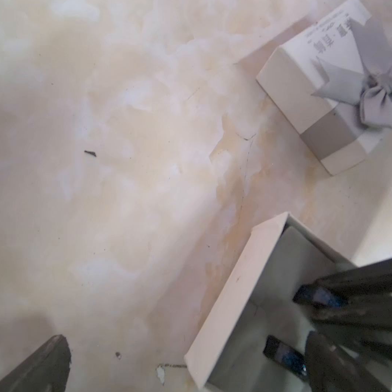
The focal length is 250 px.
pre-approach end effector alignment for the box at (233, 289): 22 millimeters right, 6 millimeters up.
camera-to-box at (233, 289) distance: 114 millimeters.
